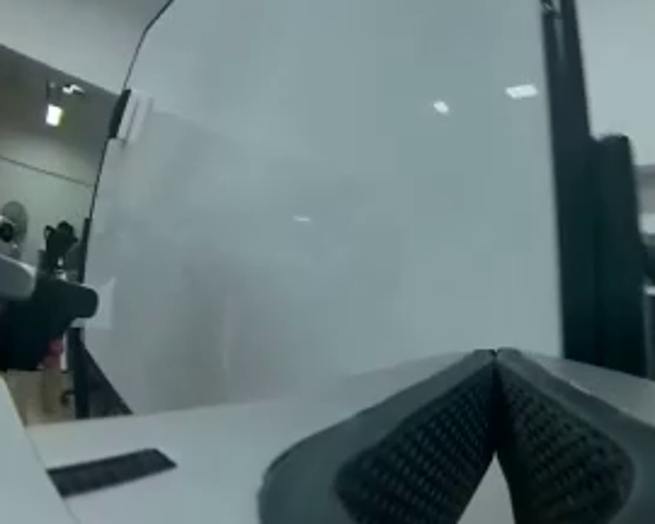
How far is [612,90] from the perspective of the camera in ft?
3.329

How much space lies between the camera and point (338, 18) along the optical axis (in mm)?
286

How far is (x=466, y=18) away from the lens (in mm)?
186

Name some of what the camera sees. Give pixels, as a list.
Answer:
- board (350,163)

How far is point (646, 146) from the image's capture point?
36.52 inches

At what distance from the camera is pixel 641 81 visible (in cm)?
91.7

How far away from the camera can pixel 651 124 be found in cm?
90.5

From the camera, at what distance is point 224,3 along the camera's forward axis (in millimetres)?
561
